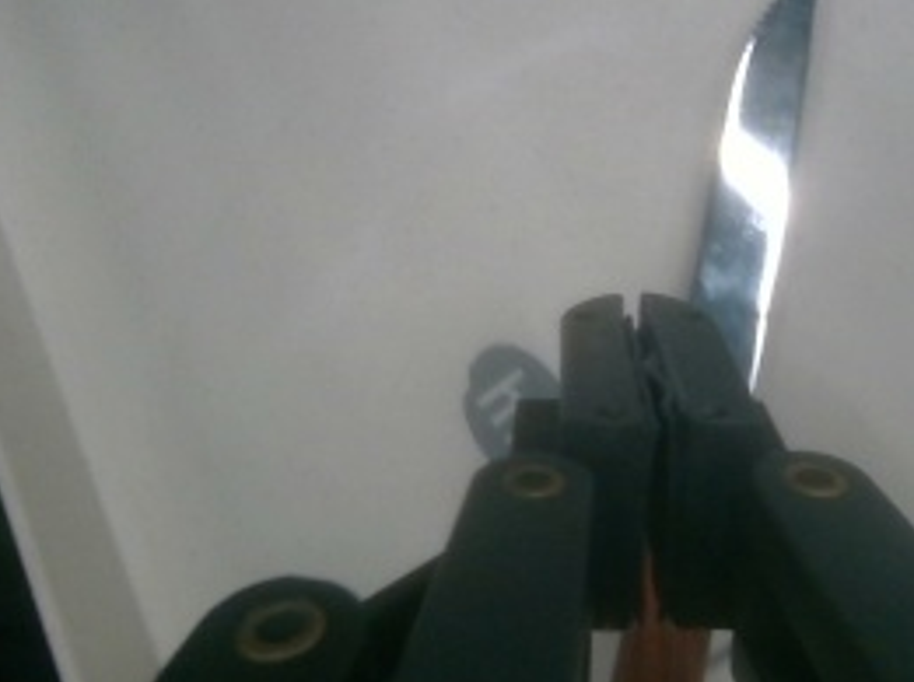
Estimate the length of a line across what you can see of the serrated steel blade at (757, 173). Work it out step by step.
True size: about 1.4 cm
Edges: (720, 166), (789, 179)
Size in pixels = sqrt((789 - 720)^2 + (179 - 166)^2) = 70 px
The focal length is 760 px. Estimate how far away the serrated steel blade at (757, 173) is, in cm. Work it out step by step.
Depth = focal length * true size / size in pixels = 760 * 1.4 / 70 = 15.2 cm
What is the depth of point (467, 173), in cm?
16.0
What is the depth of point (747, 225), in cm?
15.2
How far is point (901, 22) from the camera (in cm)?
16.3
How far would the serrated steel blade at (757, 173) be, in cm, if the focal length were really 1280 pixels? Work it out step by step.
Depth = focal length * true size / size in pixels = 1280 * 1.4 / 70 = 25.6 cm
